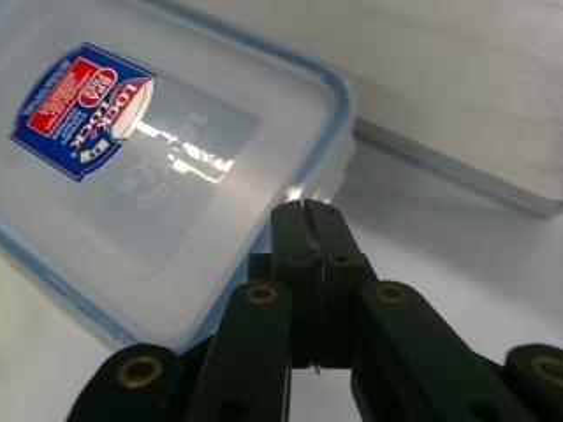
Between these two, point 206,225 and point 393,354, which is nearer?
point 393,354

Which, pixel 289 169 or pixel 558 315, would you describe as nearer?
pixel 289 169

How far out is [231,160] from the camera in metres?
0.137

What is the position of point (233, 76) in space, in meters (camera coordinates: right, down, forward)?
(-0.019, -0.052, 0.148)

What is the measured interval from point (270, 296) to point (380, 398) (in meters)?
0.026

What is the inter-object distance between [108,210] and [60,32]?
9.1 cm

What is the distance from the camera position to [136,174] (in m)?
0.138

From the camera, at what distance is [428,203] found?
0.637 ft

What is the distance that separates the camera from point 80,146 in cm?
14.5

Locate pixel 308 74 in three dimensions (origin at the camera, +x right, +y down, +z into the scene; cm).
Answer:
(1.0, -5.2, 14.6)

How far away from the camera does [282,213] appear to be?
127 mm

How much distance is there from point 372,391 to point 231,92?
0.376 ft

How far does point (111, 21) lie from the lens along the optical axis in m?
0.163

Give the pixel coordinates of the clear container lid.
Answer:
[189, 201]

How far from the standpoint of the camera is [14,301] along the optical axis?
0.674 feet

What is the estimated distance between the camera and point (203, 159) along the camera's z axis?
0.138m

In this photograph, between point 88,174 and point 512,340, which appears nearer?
point 88,174
